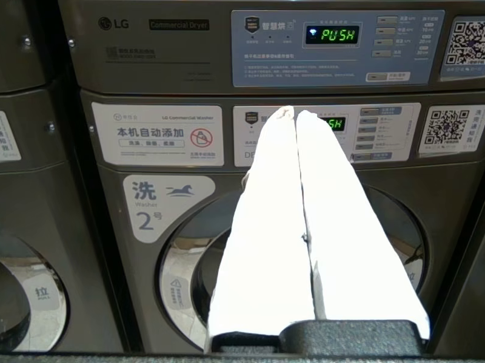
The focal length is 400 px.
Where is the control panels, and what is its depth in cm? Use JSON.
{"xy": [331, 49], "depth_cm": 53.5}
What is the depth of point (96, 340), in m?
0.882
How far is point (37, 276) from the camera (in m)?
0.752
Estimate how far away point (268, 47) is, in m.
0.528
